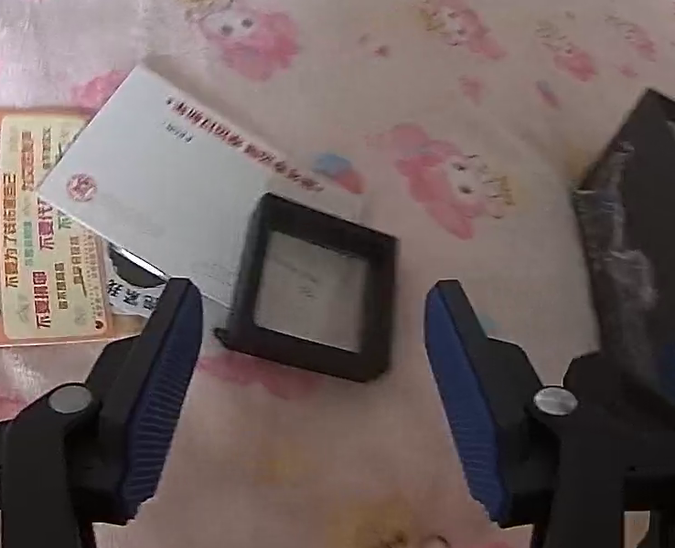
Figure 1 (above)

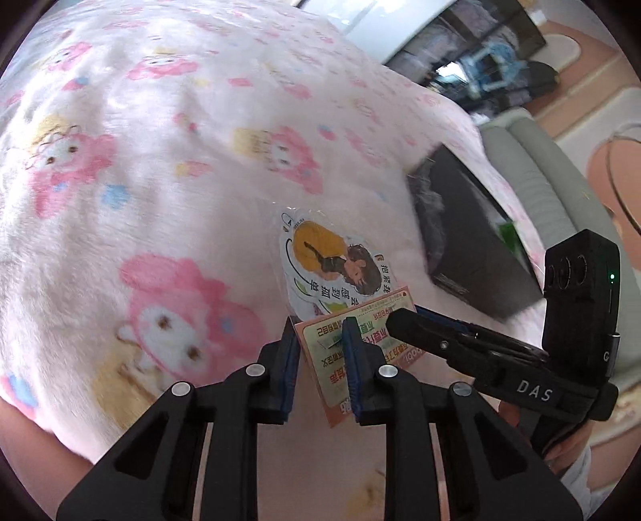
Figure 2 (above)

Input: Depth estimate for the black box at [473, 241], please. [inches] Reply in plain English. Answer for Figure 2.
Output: Estimated at 10.1 in.
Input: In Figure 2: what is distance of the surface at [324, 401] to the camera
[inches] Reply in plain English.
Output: Maybe 4.1 in.
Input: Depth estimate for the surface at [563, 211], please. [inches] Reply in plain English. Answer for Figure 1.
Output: Depth: 14.7 in.
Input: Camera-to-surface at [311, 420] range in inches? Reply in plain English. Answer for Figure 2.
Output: Looks like 4.9 in.
